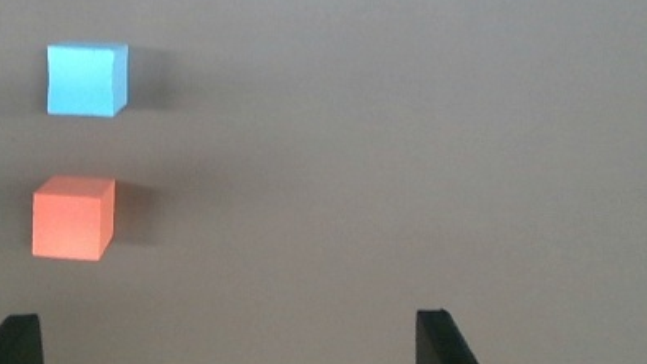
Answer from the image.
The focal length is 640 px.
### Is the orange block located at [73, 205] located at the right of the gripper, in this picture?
No

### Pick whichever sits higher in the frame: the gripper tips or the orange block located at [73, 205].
The orange block located at [73, 205] is higher in the frame.

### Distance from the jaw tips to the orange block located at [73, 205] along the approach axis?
Around 40.4 centimeters to go.

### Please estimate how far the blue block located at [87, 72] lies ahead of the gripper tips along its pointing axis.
The blue block located at [87, 72]: 39.7 centimeters.

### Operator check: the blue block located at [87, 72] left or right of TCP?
I'm going with left.

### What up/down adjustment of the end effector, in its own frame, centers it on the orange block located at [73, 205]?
Go 9.0 centimeters down.

